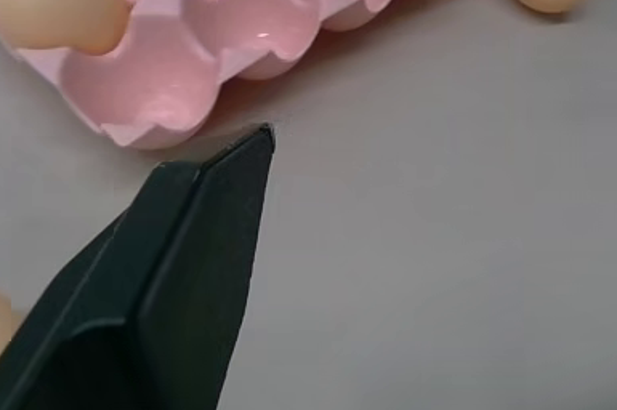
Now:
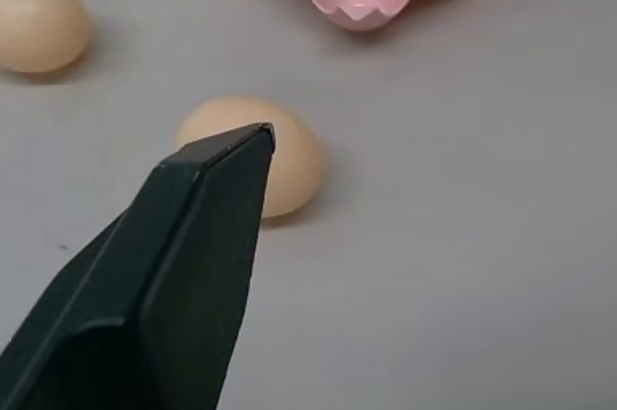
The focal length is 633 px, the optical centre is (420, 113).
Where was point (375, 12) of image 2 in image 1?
[158, 128]
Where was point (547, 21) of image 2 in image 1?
[409, 114]
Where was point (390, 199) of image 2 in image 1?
hidden
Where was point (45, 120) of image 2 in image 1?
out of view
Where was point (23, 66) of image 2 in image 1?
out of view
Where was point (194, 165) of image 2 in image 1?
on the gripper
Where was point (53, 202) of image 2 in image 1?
out of view
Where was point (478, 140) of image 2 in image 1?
[299, 296]
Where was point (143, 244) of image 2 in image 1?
on the gripper
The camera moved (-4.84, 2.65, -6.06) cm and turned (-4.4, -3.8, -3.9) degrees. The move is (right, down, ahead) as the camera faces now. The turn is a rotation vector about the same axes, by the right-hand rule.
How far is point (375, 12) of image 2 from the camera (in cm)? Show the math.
Match in image 1: (158, 128)
Lens distortion: small
Corrected for the turn = (158, 128) rotated by (4.4, 3.8, 3.9) degrees = (207, 64)
Parallax in x = 207 - 375 = -168 px
Pixels from centre = 207 - 420 = -213 px
Depth = (focal length × move right - pixels from centre × move ahead) / parallax = (633 × (-4.84) - (-213) × (-6.06)) / (-168) = (-3063.72 - 1290.78) / (-168) = -4354.5 / (-168) = 25.9 cm
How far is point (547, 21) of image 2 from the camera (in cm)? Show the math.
Match in image 1: (409, 114)
Lens distortion: small
Corrected for the turn = (409, 114) rotated by (4.4, 3.8, 3.9) degrees = (453, 66)
Parallax in x = 453 - 547 = -94 px
Pixels from centre = 453 - 420 = 33 px
Depth = (focal length × move right - pixels from centre × move ahead) / parallax = (633 × (-4.84) - 33 × (-6.06)) / (-94) = (-3063.72 - (-199.98)) / (-94) = -2863.74 / (-94) = 30.5 cm
